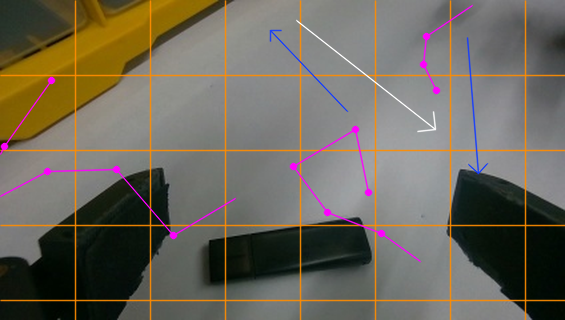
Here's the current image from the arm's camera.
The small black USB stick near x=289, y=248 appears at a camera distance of 0.110 m.
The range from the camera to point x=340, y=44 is 0.196 m.
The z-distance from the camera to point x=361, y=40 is 0.201 m.
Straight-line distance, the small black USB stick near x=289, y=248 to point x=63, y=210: 0.094 m.
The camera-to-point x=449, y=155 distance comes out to 0.152 m.
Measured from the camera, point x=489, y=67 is 0.196 m away.
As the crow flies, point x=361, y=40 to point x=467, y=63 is 0.073 m.
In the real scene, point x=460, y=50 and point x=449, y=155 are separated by 0.099 m, point to point.
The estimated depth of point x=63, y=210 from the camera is 0.118 m.
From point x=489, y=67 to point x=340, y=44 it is 0.103 m.
